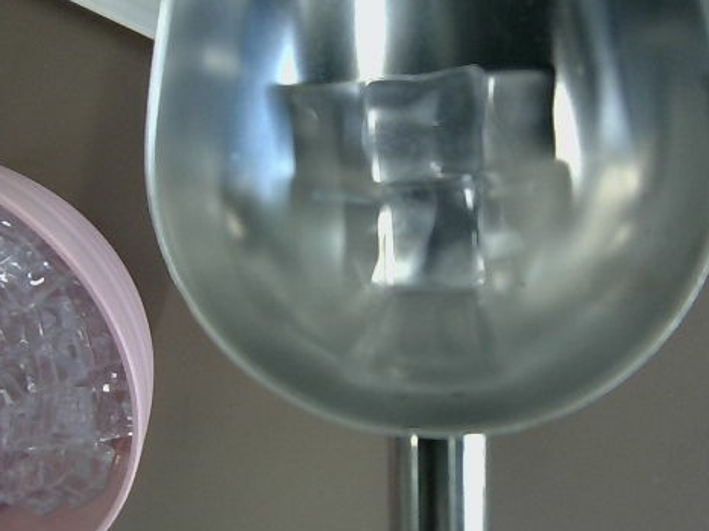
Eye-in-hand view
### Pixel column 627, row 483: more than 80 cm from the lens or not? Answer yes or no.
No.

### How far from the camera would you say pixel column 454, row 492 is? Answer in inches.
~4.1 in.

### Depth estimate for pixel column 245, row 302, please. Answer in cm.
~12.5 cm.

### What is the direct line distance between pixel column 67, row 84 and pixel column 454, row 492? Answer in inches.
~11.7 in.

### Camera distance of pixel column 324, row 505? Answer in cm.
~39.4 cm.

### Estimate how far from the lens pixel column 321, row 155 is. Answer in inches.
~5.4 in.

